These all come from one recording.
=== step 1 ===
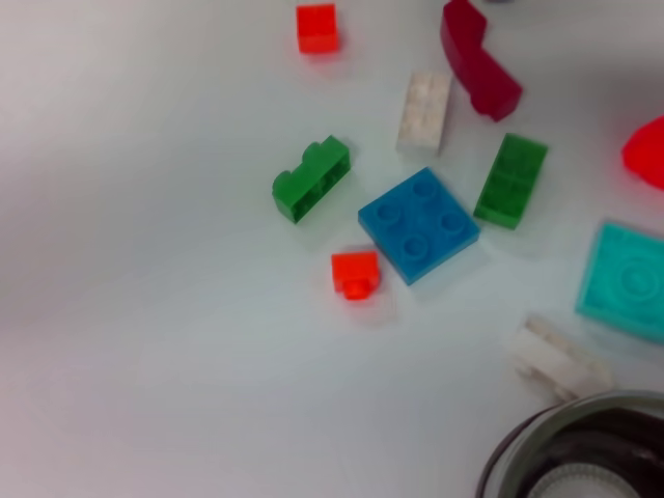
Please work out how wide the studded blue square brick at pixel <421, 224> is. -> Approximately 3 cm
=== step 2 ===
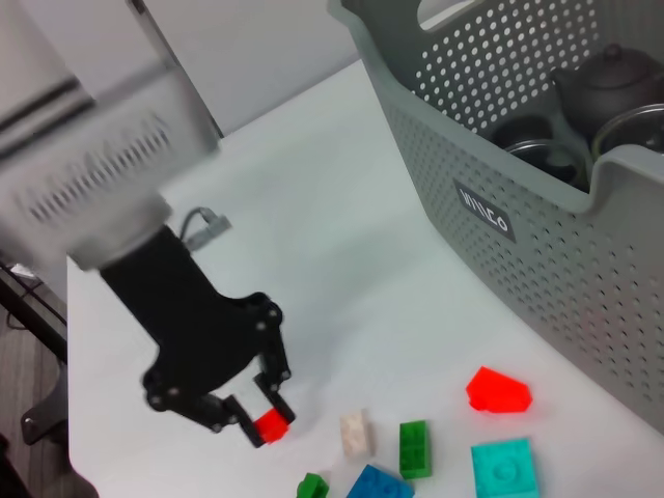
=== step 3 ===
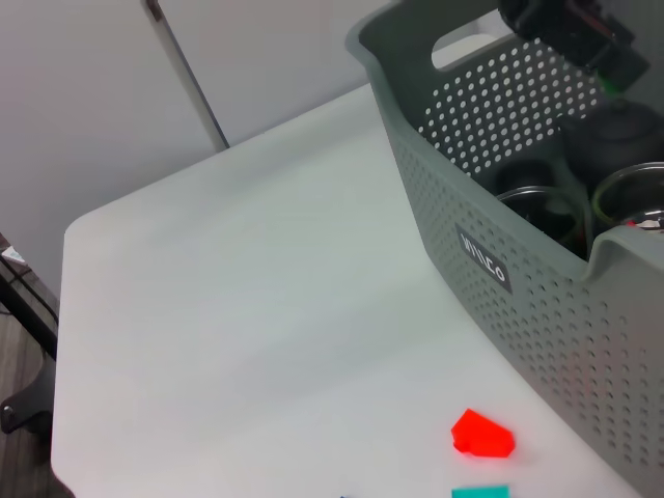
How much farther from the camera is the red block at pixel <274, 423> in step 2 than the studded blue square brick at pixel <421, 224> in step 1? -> 18 cm
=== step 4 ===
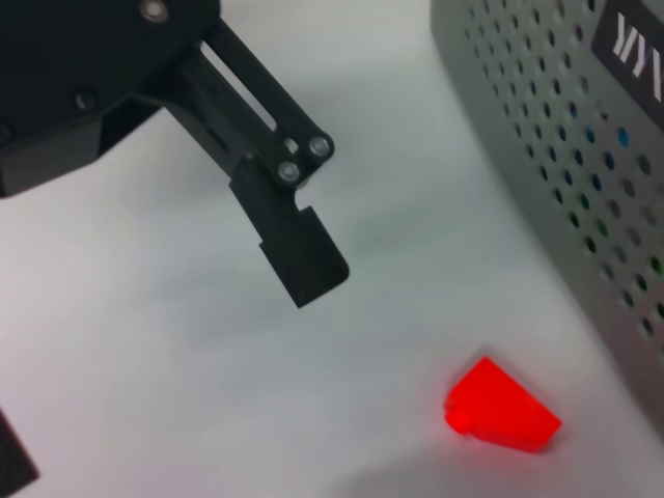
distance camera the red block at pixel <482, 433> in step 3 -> Approximately 37 cm
